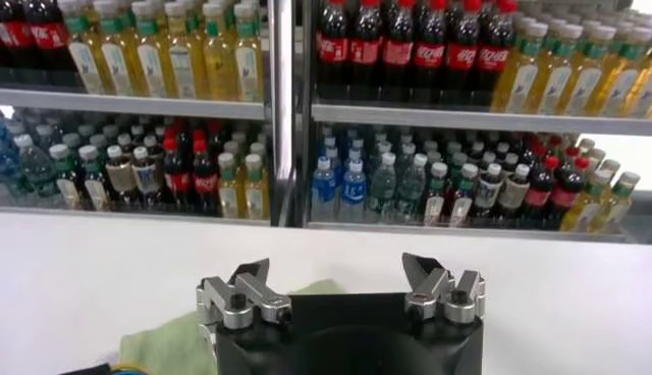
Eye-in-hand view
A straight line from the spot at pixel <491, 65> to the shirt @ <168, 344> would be 31.3 inches long.
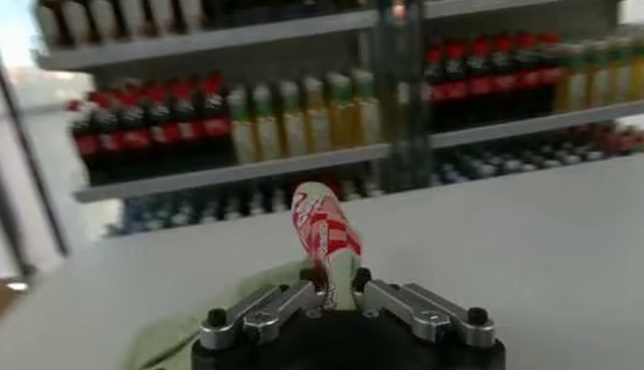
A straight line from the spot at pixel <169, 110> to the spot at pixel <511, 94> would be 38.1 inches long.
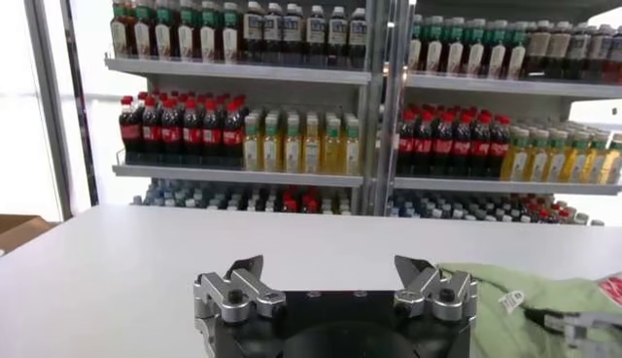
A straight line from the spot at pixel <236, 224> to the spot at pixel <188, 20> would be 32.5 inches long.
